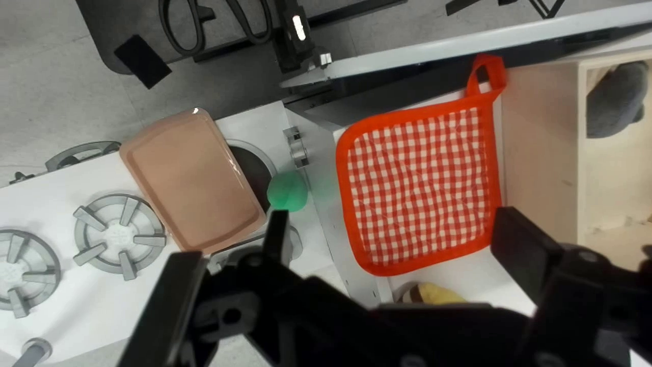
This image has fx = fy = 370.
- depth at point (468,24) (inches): 42
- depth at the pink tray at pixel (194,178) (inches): 23
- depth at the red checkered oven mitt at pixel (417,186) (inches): 10
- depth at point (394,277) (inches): 10
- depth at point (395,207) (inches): 10
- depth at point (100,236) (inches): 23
